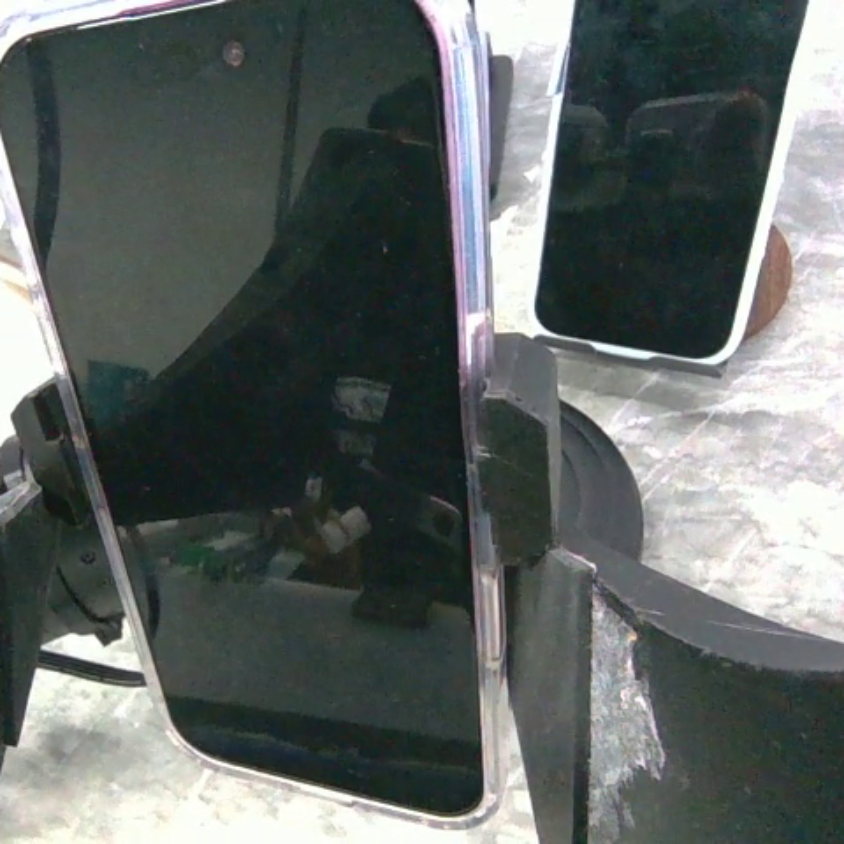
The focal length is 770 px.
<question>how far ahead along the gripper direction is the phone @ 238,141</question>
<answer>Roughly 15 mm.</answer>
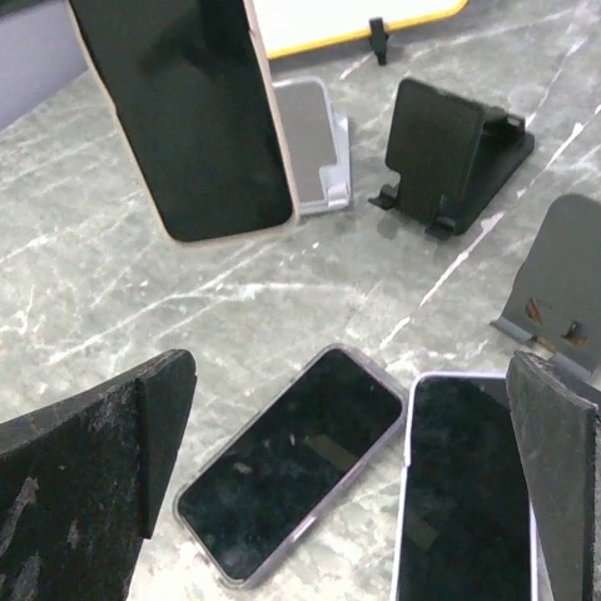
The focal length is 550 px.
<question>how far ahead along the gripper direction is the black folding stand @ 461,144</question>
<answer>Roughly 229 mm.</answer>
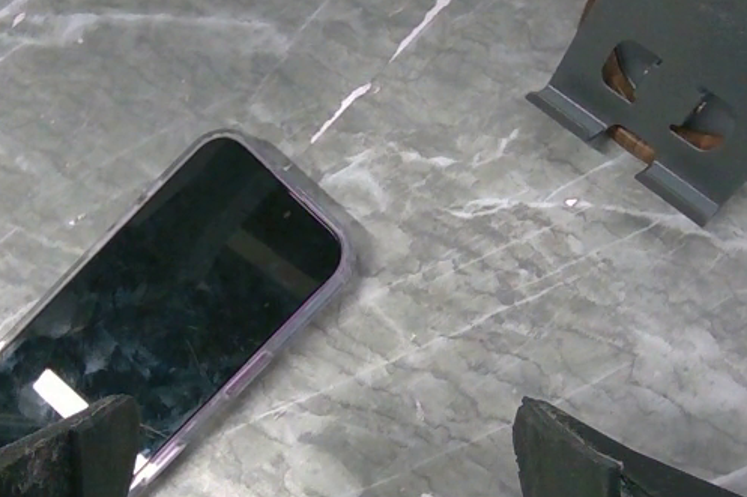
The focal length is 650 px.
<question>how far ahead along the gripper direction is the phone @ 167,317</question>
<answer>Roughly 65 mm.</answer>
